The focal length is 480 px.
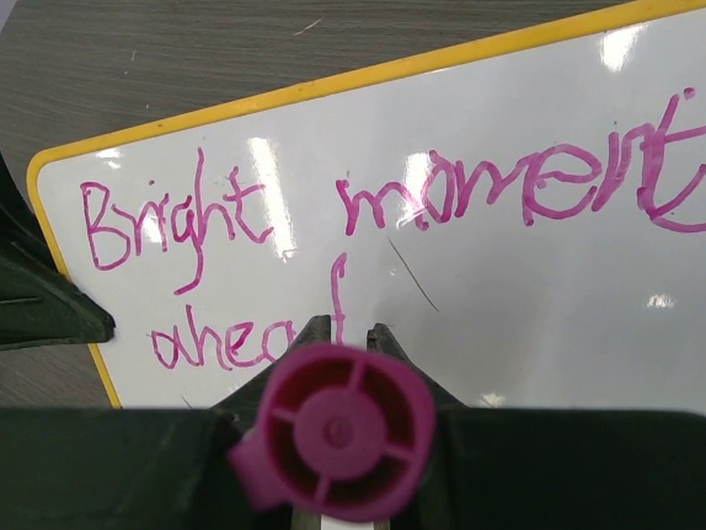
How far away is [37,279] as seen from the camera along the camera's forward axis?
228mm

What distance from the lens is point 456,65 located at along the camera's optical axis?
0.147 metres

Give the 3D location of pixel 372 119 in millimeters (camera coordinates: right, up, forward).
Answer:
(6, 48, 161)

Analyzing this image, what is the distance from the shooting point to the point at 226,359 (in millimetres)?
219

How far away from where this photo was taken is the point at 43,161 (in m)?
0.217

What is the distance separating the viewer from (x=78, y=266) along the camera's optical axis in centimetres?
23.3

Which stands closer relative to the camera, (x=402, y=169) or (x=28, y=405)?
(x=402, y=169)

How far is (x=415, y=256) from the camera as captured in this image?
17.1 centimetres

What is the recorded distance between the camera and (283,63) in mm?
370

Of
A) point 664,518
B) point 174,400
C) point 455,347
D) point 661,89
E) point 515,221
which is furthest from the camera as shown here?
point 174,400

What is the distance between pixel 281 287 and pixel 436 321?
0.209ft

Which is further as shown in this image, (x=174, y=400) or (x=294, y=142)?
(x=174, y=400)

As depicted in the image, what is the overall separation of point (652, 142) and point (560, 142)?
2.4 centimetres

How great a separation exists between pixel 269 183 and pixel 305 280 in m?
0.040

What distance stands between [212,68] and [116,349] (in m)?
0.257

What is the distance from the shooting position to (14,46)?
532 millimetres

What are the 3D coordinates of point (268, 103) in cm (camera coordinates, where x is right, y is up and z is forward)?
(-3.0, 5.7, 17.2)
